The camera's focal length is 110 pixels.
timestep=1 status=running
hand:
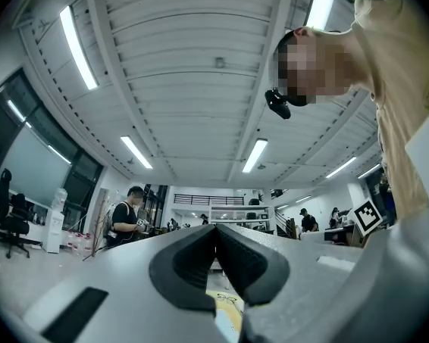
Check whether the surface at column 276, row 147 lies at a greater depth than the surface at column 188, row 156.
no

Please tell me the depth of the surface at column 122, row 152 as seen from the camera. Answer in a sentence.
Seen from the camera, the surface at column 122, row 152 lies at a depth of 292 cm.

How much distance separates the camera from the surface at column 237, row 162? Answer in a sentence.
The surface at column 237, row 162 has a depth from the camera of 291 cm.

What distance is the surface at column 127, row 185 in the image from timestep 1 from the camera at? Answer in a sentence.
From the lens, the surface at column 127, row 185 in the image from timestep 1 is about 406 cm away.

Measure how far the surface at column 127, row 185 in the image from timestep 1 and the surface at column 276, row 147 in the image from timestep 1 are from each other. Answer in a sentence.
Going straight from the surface at column 127, row 185 in the image from timestep 1 to the surface at column 276, row 147 in the image from timestep 1 covers 538 cm.

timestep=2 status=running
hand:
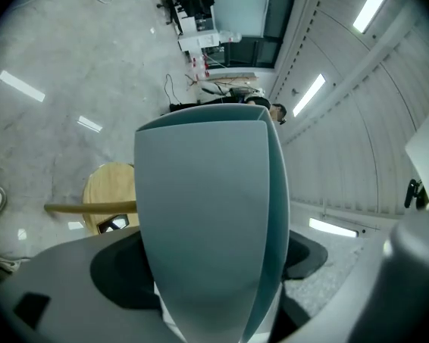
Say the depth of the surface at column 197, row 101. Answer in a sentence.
The surface at column 197, row 101 is at a depth of 320 cm.

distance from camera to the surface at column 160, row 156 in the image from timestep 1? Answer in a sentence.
The range from the camera to the surface at column 160, row 156 in the image from timestep 1 is 291 cm.

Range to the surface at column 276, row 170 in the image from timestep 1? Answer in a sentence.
The surface at column 276, row 170 in the image from timestep 1 has a depth from the camera of 371 cm.

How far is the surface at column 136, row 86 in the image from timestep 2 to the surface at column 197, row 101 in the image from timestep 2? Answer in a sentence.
A string stretched from the surface at column 136, row 86 in the image from timestep 2 to the surface at column 197, row 101 in the image from timestep 2 would measure 280 cm.

